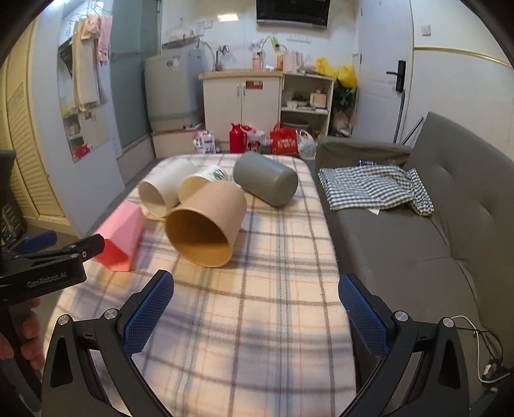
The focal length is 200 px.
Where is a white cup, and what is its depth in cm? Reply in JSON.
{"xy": [213, 173], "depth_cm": 30.8}
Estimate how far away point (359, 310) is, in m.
0.078
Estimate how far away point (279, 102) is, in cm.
155.7
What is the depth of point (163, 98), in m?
1.439
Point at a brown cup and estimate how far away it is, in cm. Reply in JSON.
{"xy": [202, 227], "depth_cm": 27.9}
